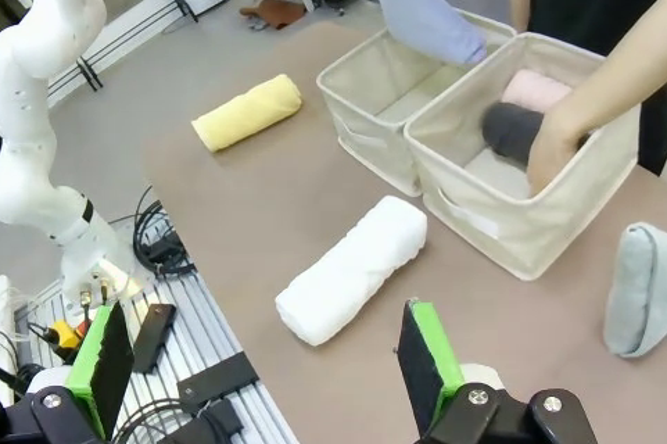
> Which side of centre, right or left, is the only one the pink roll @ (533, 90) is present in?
right
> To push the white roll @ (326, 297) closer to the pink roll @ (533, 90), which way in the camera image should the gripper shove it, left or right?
right
